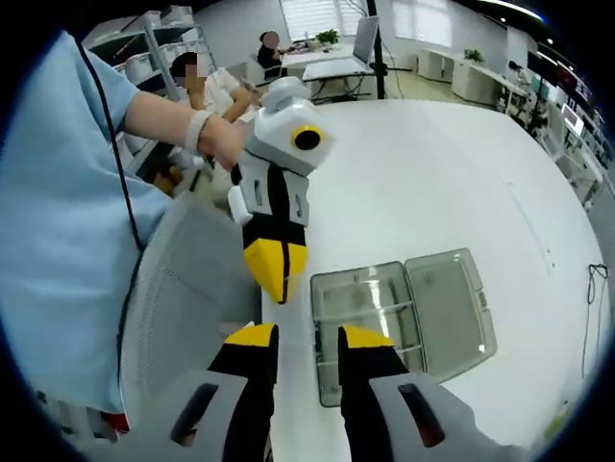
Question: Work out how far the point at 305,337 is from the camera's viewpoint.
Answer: 24.1 cm

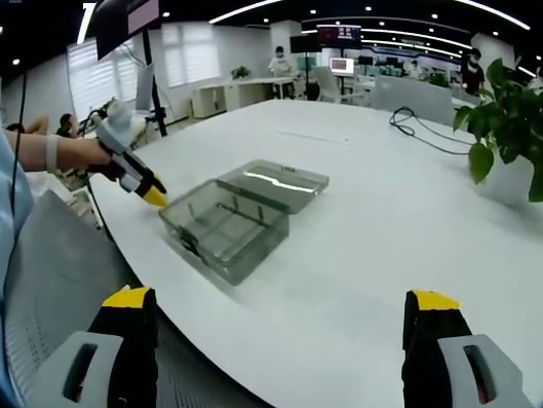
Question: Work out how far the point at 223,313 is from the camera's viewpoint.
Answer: 20.6 cm

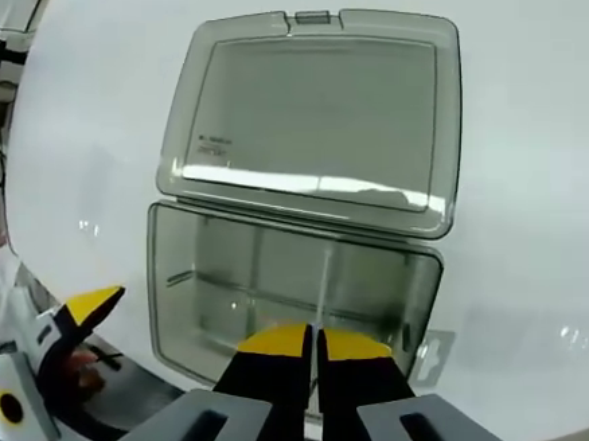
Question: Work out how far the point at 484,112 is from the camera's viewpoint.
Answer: 13.0 cm

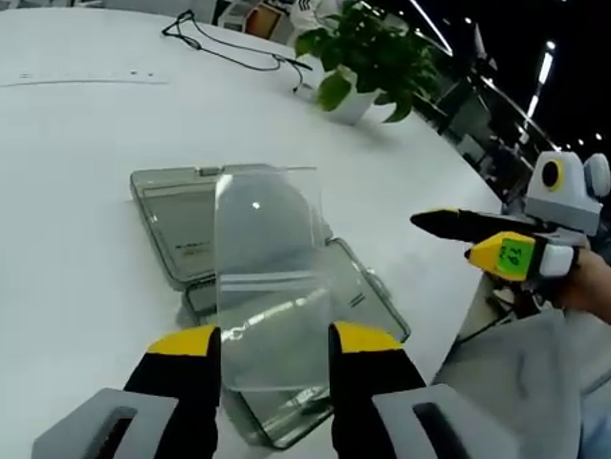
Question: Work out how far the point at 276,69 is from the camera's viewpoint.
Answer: 73.0 cm

